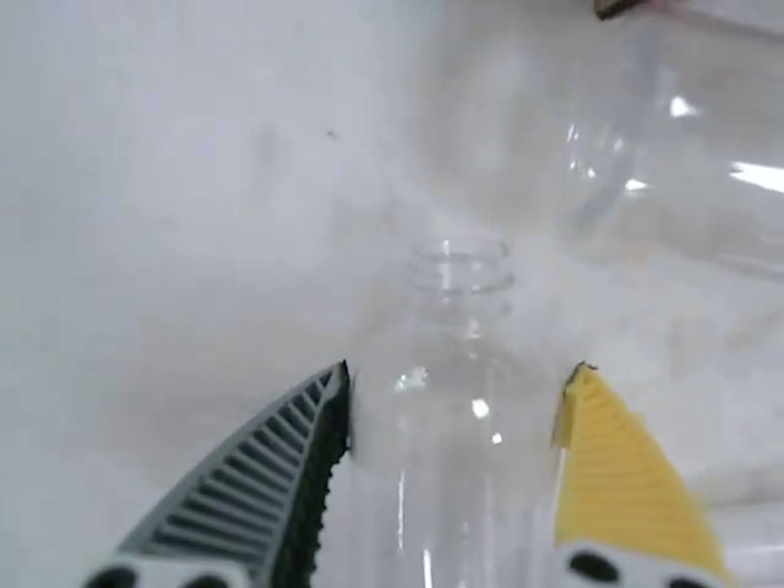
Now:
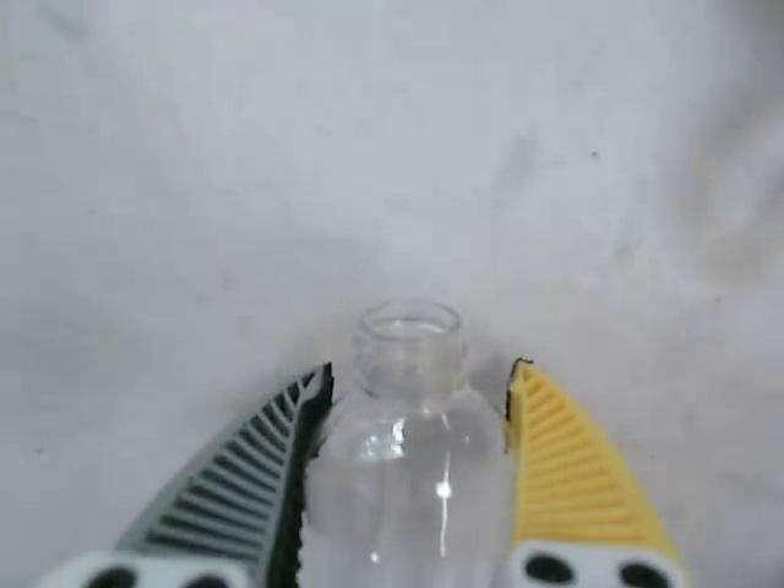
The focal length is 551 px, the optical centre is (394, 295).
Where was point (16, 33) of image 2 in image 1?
out of view
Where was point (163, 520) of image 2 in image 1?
on the gripper
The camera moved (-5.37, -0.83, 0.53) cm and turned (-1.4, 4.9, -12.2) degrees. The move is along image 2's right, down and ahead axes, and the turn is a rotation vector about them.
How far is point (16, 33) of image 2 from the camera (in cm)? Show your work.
Same point in image 1: out of view, so can't triangulate
Depth by eye ≈ 13.1 cm
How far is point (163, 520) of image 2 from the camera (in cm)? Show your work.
Same point in image 1: it moves with the camera, so can't triangulate
Depth by eye ≈ 8.5 cm
